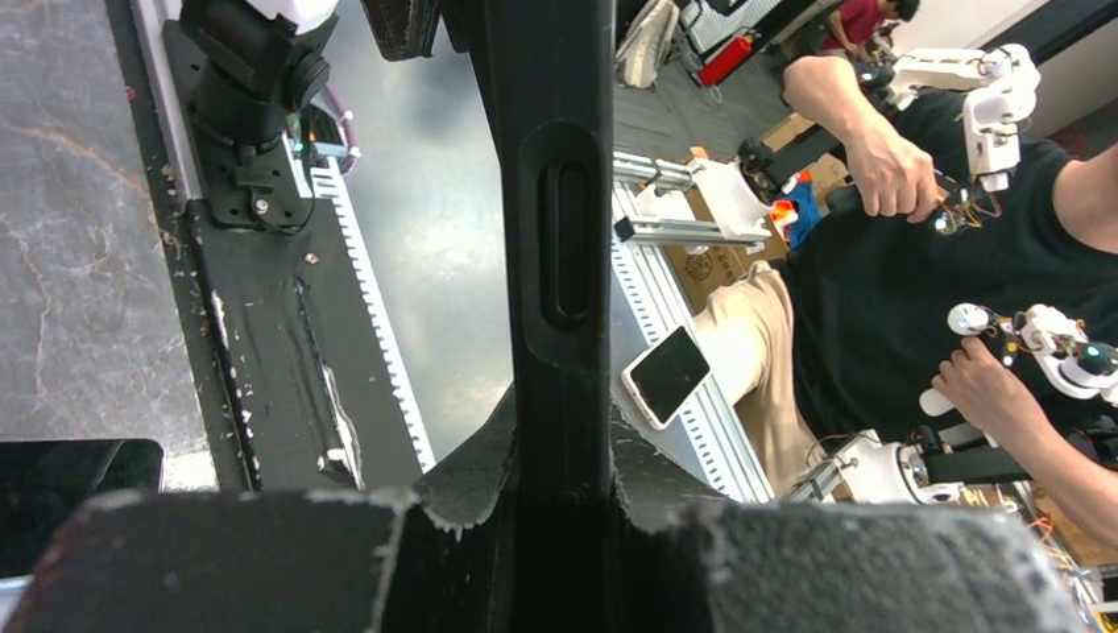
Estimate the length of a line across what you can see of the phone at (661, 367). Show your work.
True size ≈ 7.4 cm
Edges: (649, 350), (684, 400)
Size in pixels = sqrt((684 - 649)^2 + (400 - 350)^2) = 61 px
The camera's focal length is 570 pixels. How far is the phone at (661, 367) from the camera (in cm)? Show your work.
Distance from the camera = focal length * true size / size in pixels = 570 * 7.4 / 61 = 69.1 cm
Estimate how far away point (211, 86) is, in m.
0.415
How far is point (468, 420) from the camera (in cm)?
49.3
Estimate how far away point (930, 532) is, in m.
0.037
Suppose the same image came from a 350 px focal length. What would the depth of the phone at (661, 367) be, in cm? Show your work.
Distance from the camera = focal length * true size / size in pixels = 350 * 7.4 / 61 = 42.5 cm
